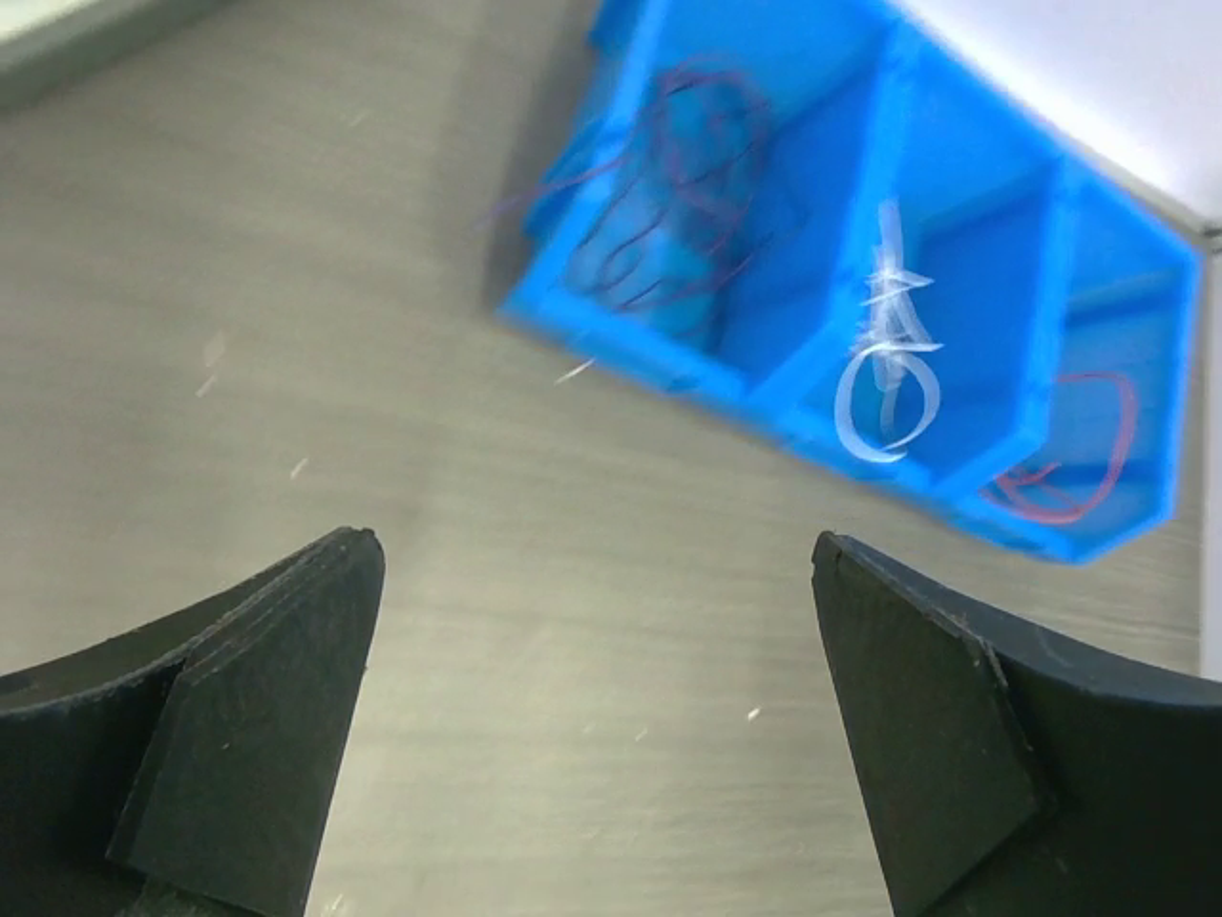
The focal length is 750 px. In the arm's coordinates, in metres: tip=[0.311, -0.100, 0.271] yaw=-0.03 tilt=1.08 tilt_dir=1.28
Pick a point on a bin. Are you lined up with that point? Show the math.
Bin: at (632, 352)
Spot straight below the gripper: (374, 562)
Offset right in the picture ≈ 0.118 m
Offset up in the picture ≈ 0.111 m
Picture right, in the arm's axes = (cos(yaw), sin(yaw)) = (cos(-0.03), sin(-0.03)) = (1.000, -0.030)
Picture up, in the arm's axes = (-sin(yaw), cos(yaw)) = (0.030, 1.000)
Move = offset right * picture right + offset up * picture up = 0.118 * (1.000, -0.030) + 0.111 * (0.030, 1.000) = (0.121, 0.107) m
Goal = tip + move = (0.311, -0.100) + (0.121, 0.107) = (0.432, 0.007) m
Distance to move = sqrt(0.121^2 + 0.107^2) = 0.162 m
Lined up (within 0.02 m)? 0.162 >= 0.02, so no
